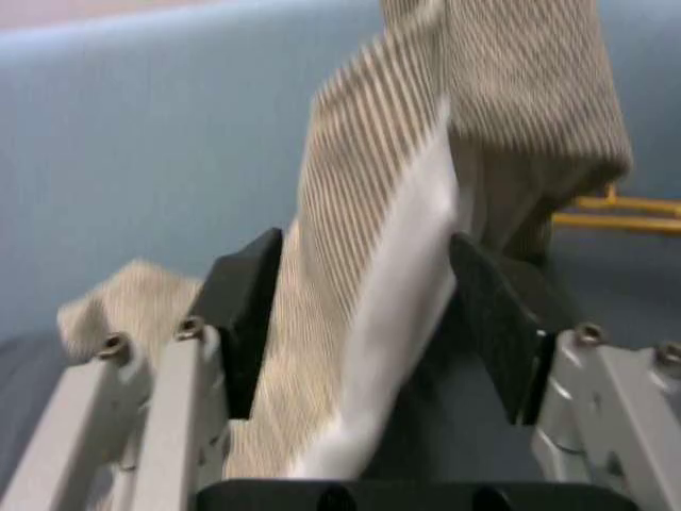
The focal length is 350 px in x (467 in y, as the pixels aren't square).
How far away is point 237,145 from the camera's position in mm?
599

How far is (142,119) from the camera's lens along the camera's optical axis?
0.557 meters

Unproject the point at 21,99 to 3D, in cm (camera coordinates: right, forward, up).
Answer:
(-47.5, 51.1, 17.7)

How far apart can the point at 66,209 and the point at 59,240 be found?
0.143 ft

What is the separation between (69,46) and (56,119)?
86mm

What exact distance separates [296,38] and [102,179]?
0.367m

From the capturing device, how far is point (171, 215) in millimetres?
602

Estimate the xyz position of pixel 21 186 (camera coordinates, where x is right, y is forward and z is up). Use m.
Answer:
(-0.501, 0.539, 0.083)

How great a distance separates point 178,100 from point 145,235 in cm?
18.6

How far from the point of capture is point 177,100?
0.562 metres

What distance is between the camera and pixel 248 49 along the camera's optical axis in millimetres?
566

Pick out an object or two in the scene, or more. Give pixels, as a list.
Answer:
- cloth (362, 213)

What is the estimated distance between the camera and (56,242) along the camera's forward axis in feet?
1.876

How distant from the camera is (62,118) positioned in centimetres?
53.0

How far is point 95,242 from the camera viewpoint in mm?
587
